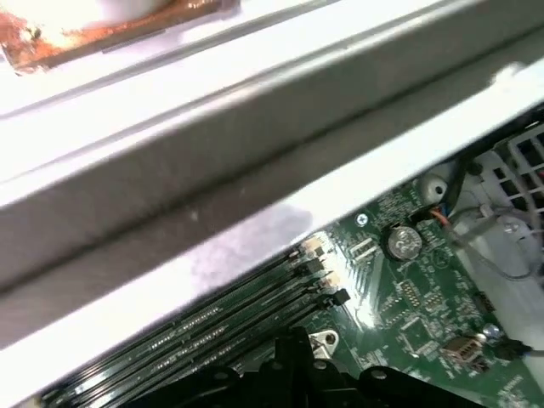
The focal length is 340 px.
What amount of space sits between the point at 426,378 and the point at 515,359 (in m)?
0.056

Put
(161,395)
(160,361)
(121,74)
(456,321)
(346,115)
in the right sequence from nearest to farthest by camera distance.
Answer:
1. (346,115)
2. (161,395)
3. (160,361)
4. (456,321)
5. (121,74)

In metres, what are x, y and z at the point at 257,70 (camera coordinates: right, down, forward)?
(-0.010, -0.096, 0.235)

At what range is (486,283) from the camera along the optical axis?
8.58 inches

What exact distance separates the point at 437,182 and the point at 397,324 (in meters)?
0.103

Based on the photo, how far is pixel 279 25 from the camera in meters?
0.247

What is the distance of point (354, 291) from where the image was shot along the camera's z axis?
0.626 feet

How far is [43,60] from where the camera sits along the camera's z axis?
8.09 inches

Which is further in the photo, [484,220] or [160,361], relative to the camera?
[484,220]

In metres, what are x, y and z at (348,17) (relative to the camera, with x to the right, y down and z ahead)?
(0.059, -0.147, 0.257)

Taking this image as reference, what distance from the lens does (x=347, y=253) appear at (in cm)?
19.5

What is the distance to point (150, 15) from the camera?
223 millimetres

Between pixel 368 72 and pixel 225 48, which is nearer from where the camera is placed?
pixel 368 72

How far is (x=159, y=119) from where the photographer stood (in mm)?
216

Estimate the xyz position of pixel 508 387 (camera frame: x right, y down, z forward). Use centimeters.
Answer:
(13.7, 10.4, 19.2)

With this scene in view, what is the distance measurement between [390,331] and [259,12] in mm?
234

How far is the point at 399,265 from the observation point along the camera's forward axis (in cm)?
19.9

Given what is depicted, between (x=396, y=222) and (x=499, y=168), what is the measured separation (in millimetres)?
87

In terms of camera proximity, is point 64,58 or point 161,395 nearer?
point 161,395

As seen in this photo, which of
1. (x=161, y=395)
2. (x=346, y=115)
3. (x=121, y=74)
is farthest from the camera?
(x=121, y=74)

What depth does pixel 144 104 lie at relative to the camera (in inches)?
8.54

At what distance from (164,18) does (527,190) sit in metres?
0.265

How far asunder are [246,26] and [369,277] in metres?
0.194
